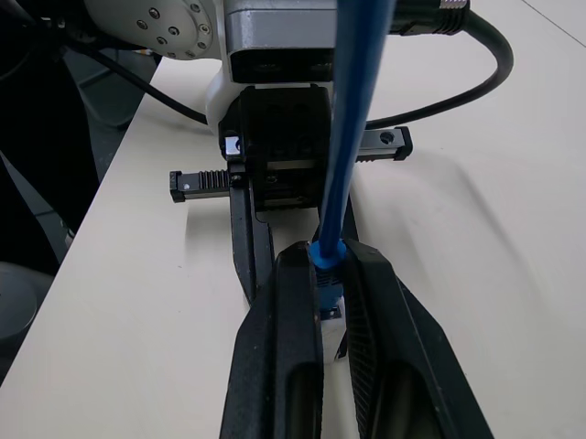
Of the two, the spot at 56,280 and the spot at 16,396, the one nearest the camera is the spot at 16,396.
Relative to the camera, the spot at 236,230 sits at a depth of 130 millimetres.
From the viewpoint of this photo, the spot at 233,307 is 157 millimetres away.
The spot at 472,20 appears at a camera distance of 109 millimetres.
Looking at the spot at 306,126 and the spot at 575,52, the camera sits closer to the spot at 306,126.
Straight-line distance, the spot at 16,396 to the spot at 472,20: 209 millimetres.
